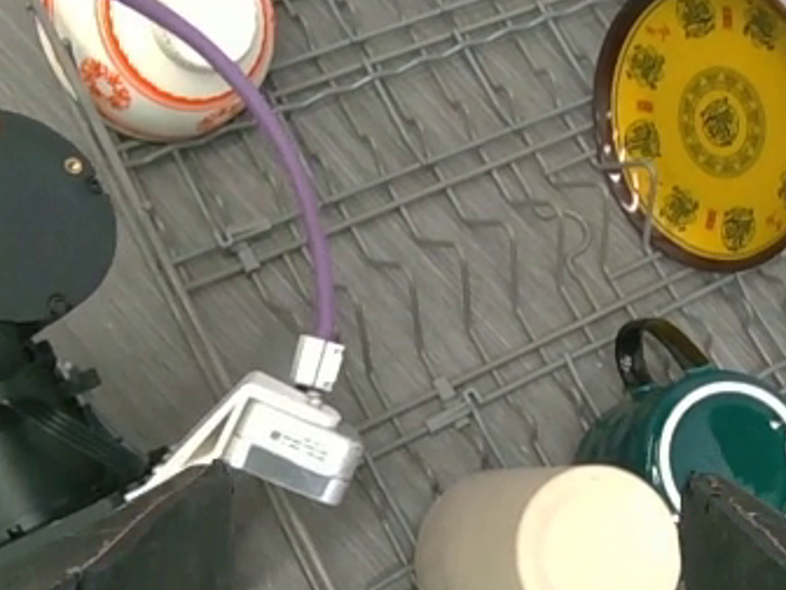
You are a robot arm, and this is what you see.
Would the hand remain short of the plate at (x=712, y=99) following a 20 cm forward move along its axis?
yes

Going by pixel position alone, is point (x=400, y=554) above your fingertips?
no

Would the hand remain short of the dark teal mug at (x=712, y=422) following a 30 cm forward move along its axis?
no

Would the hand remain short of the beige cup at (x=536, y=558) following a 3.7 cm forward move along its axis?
yes

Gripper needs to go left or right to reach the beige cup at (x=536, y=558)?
right

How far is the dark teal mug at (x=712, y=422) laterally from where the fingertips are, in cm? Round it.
right by 10 cm

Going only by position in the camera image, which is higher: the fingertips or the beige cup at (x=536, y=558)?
the fingertips

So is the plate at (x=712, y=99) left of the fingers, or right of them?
right

